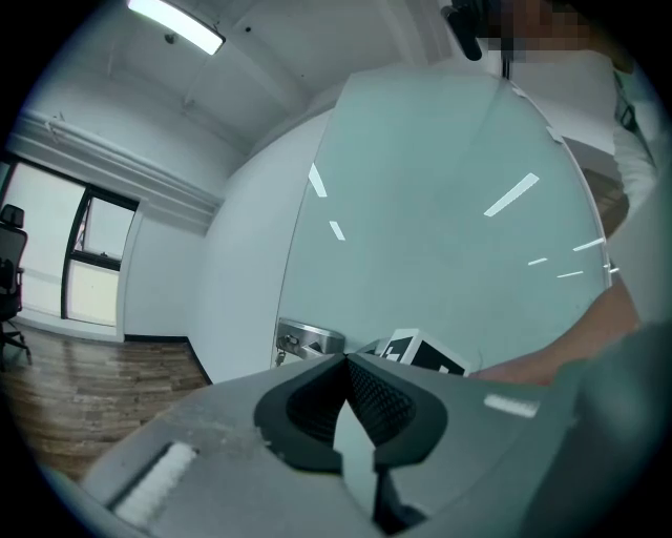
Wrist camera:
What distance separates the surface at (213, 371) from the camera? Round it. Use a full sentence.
The range from the camera to the surface at (213, 371) is 95 cm.
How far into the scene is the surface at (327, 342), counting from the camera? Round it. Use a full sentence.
Relative to the camera, the surface at (327, 342) sits at a depth of 32 cm.
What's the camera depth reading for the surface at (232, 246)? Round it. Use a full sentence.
The surface at (232, 246) is at a depth of 107 cm.
